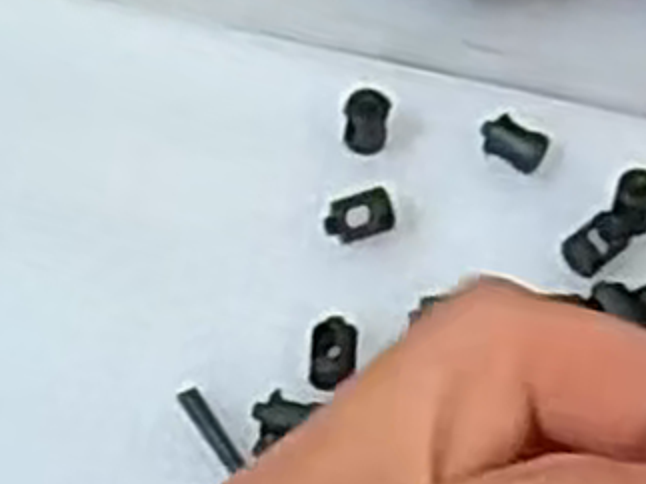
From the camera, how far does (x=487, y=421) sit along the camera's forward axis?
20.6cm

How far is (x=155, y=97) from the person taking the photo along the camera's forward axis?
1.188 ft

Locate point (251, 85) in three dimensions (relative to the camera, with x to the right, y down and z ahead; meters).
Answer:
(-0.016, -0.036, 0.363)

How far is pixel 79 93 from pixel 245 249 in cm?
5.8

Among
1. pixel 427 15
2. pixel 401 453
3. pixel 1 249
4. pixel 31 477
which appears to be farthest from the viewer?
pixel 427 15

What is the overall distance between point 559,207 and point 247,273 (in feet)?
0.228

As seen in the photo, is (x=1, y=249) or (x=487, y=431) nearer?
(x=487, y=431)

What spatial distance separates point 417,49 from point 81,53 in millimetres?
78

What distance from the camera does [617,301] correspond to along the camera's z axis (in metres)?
0.323

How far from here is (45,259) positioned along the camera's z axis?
1.101 feet

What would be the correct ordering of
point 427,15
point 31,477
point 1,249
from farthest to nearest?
point 427,15 > point 1,249 > point 31,477

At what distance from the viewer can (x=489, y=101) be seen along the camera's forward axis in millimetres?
361

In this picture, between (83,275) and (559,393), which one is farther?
(83,275)

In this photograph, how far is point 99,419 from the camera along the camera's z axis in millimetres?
314

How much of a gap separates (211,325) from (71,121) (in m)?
0.063

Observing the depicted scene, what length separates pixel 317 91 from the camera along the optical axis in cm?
36.1

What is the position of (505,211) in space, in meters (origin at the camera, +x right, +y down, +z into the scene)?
(0.040, -0.007, 0.342)

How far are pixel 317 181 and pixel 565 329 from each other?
0.143 metres

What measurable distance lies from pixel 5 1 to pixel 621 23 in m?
0.146

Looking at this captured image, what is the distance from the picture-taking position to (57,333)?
32.5cm

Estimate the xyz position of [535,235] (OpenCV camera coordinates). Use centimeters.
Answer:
(4.6, -0.1, 33.8)

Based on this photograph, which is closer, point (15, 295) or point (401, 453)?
point (401, 453)

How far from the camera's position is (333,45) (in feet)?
1.210
